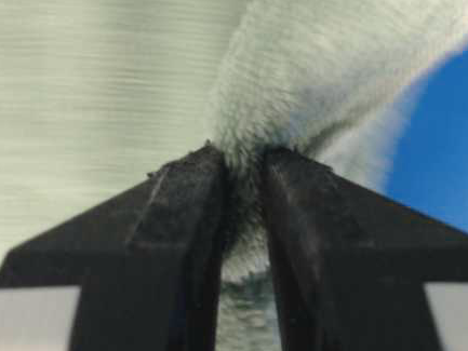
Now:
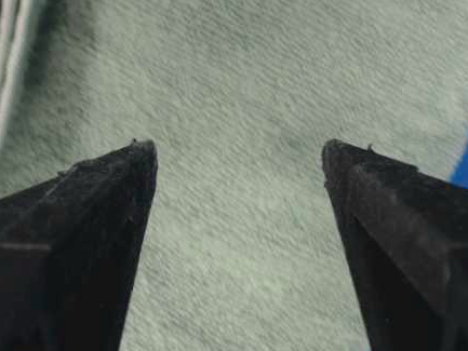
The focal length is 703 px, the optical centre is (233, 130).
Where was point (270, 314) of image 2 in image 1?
out of view
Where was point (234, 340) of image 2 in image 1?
out of view
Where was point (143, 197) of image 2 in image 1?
on the gripper
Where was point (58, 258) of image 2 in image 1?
on the gripper
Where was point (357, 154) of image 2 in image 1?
on the gripper
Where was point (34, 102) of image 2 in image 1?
out of view
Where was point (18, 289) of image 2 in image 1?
on the gripper
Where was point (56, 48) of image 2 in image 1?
out of view
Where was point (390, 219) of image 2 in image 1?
on the gripper
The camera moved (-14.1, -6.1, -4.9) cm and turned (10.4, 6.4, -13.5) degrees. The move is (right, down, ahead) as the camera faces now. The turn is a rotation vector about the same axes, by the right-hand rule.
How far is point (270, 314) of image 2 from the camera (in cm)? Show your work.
In image 1: out of view, so can't triangulate
Depth by eye ≈ 23.9 cm
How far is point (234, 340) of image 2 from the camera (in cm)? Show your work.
In image 1: out of view, so can't triangulate
Depth by eye ≈ 23.9 cm
